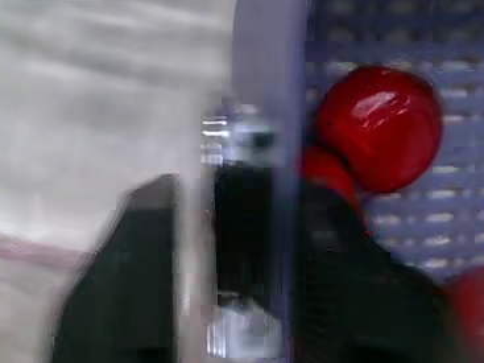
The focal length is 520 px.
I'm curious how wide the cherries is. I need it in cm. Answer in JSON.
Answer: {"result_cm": 2.6}
